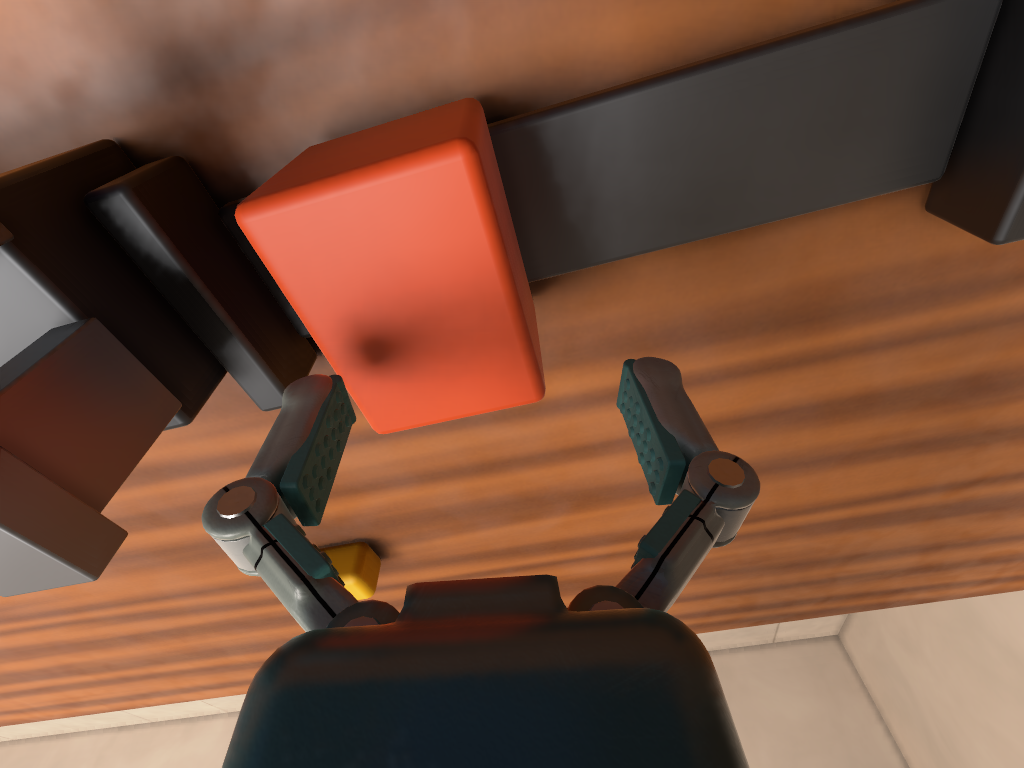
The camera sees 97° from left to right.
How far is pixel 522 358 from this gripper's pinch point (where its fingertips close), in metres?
0.019

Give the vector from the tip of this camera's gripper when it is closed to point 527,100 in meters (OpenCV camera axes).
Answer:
(0.012, -0.093, 0.028)

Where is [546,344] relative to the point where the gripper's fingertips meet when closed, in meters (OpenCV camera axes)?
(0.023, -0.019, 0.092)

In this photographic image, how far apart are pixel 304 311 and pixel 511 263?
0.056m

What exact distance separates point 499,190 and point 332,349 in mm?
67

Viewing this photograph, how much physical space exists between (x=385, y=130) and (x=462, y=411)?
3.35 inches

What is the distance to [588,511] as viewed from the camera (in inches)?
11.78

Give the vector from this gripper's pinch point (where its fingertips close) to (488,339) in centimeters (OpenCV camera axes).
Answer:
(0.0, -1.3, 0.9)

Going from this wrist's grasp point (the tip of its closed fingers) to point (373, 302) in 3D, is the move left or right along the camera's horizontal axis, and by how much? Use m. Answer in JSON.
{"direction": "left", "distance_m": 0.029}

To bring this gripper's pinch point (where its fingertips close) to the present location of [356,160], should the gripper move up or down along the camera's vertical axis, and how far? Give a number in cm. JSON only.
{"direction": "up", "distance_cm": 5.3}

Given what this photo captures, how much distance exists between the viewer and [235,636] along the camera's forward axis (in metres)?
0.406

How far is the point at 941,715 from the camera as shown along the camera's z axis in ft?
6.032

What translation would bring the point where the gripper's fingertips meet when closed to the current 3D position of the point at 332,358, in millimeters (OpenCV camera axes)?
(-45, -8, 12)

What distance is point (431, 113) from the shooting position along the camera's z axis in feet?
0.432

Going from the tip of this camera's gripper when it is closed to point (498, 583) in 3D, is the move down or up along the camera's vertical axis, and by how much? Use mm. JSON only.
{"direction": "down", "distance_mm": 27}

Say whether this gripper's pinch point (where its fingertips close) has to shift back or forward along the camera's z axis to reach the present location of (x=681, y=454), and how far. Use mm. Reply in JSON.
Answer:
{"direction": "back", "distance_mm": 28}

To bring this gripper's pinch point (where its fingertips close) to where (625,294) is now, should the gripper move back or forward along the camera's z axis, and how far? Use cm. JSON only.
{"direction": "forward", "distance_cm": 7.6}

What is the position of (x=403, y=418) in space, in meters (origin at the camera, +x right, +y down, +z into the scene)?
(-0.035, 0.011, 0.148)

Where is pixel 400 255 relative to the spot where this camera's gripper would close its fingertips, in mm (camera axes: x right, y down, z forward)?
(-20, -32, -8)

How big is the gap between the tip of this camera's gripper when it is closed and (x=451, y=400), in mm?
27
